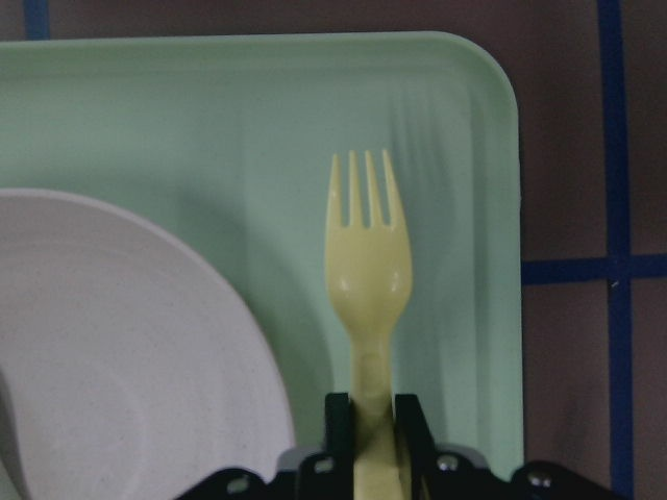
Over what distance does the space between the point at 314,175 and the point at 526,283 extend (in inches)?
3.97

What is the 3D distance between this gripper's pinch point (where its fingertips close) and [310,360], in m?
0.05

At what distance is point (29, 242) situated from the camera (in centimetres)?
18.7

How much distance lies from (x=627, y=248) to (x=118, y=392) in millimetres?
223

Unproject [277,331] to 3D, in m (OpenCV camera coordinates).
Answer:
(-0.024, 0.033, 0.201)

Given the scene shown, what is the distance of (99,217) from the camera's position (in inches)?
7.02

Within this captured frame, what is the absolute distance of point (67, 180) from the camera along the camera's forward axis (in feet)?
0.65

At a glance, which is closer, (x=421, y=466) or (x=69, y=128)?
(x=421, y=466)

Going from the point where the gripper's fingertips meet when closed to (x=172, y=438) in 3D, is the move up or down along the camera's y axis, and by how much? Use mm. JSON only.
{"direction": "down", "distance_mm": 20}

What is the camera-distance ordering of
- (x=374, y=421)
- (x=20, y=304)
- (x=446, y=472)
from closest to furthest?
(x=446, y=472) < (x=374, y=421) < (x=20, y=304)

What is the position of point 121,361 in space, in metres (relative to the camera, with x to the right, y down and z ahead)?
(-0.088, 0.046, 0.199)

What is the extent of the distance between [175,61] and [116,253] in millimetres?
82

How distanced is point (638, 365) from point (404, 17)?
17.8cm

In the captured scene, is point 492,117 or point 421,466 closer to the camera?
point 421,466

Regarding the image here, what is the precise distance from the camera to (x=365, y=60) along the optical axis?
7.86 inches

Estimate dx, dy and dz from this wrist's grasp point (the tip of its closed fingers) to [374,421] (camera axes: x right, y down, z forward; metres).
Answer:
(0.000, -0.007, -0.017)

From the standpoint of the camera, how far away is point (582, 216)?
0.20m

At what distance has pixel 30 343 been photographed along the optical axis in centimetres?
19.8

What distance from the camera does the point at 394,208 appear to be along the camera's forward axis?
0.17m

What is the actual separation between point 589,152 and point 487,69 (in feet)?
0.18

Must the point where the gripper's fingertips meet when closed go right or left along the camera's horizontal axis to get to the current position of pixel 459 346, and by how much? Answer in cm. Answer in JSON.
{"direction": "right", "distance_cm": 4.0}

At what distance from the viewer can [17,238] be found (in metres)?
0.19

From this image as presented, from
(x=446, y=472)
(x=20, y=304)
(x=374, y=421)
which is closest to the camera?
(x=446, y=472)

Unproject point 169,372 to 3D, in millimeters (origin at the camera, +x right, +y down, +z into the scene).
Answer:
(-69, 50, 200)

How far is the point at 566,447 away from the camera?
0.679 feet

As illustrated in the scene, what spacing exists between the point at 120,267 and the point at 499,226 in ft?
0.51
